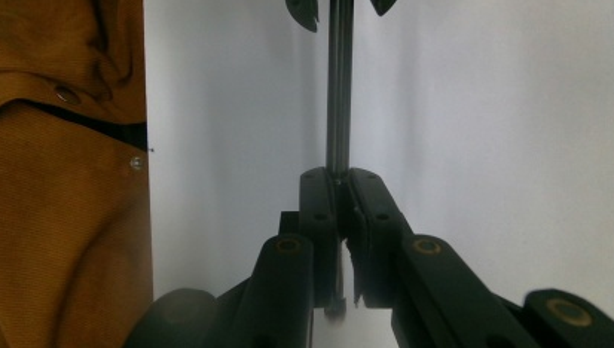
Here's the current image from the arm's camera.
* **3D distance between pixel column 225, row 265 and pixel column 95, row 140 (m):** 0.129
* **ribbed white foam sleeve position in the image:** no ribbed white foam sleeve visible
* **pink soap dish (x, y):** no pink soap dish visible
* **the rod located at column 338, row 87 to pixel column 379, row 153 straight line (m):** 0.073
